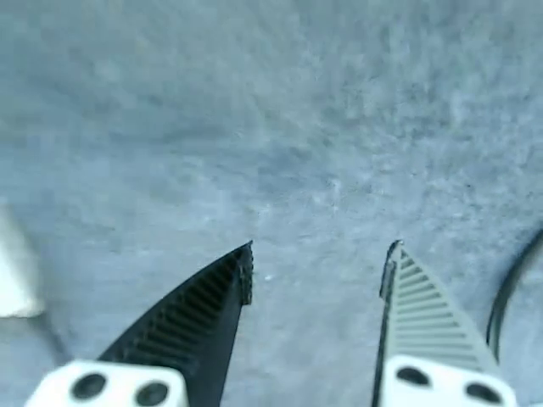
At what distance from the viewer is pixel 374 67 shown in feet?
0.471

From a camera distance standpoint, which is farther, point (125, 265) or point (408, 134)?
point (125, 265)

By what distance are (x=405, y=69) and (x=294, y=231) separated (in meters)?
0.077

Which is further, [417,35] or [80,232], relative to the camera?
[80,232]

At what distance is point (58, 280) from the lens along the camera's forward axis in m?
0.192

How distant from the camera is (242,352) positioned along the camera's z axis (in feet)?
0.616

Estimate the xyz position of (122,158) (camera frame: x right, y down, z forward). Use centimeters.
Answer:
(-6.5, -2.0, 16.9)

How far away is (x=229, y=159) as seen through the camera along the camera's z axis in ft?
0.530

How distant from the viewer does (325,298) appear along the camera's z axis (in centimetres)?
17.3

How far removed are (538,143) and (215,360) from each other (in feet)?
0.454

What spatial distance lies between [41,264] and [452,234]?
0.192m

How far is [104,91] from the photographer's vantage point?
162 mm

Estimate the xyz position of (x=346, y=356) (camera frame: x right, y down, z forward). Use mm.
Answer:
(36, 71, 180)

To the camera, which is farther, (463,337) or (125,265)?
(125,265)

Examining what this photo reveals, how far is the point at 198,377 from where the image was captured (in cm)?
8.3

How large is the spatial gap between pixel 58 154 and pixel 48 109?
0.064 ft

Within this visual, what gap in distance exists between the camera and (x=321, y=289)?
17.2cm

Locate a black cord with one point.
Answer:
[509,289]
